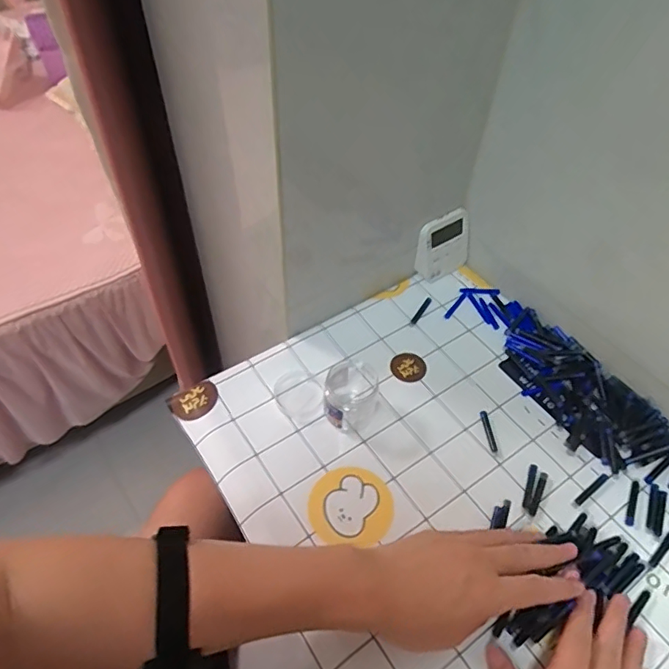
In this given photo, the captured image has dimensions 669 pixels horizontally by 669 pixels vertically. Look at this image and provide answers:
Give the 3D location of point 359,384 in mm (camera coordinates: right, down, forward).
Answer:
(26, 53, 556)

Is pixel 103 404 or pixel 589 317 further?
pixel 103 404

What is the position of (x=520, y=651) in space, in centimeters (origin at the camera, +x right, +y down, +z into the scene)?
(14.9, 25.4, 41.9)

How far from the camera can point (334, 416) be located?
530mm

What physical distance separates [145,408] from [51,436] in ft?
0.905

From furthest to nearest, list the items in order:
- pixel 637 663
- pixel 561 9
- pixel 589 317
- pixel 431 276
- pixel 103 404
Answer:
pixel 103 404 > pixel 431 276 > pixel 589 317 > pixel 561 9 > pixel 637 663

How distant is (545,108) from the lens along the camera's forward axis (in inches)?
21.15

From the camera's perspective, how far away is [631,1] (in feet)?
1.433

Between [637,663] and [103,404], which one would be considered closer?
[637,663]

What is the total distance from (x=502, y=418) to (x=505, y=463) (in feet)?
0.180

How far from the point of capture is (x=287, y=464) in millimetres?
514

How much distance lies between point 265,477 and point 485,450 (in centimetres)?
22.2

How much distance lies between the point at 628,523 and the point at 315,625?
317 millimetres

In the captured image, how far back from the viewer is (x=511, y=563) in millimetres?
407

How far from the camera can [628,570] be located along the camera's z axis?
0.460 meters

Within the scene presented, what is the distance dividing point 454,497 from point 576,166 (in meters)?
0.356

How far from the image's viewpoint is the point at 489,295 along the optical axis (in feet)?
2.213

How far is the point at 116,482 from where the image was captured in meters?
1.285

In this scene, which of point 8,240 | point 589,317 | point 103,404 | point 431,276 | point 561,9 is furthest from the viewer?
point 103,404

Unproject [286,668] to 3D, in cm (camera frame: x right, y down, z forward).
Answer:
(-9.1, 63.6, 100.1)

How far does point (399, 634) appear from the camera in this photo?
371mm

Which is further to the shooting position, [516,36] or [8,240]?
[8,240]

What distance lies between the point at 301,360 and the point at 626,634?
1.264 ft
